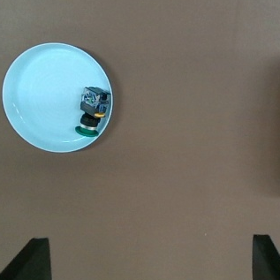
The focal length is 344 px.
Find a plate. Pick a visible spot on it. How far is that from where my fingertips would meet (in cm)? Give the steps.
Where the fingertips would meet: at (153, 241), depth ≈ 16.4 cm
Plate: at (41, 99), depth ≈ 58.7 cm
Forward = object depth − fingertip depth = 58.7 − 16.4 = 42.3 cm
Right of the fingertips ≈ -22.0 cm
Down from the fingertips ≈ -8.5 cm
Distance = √(forward² + right² + down²) = √(42.3² + (-22.0)² + (-8.5)²) = 48.4 cm
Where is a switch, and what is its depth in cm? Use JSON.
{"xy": [92, 112], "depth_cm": 55.3}
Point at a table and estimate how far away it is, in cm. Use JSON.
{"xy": [149, 277], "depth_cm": 64.7}
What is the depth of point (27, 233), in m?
0.634
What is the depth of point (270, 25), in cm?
55.7
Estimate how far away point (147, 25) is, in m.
0.561
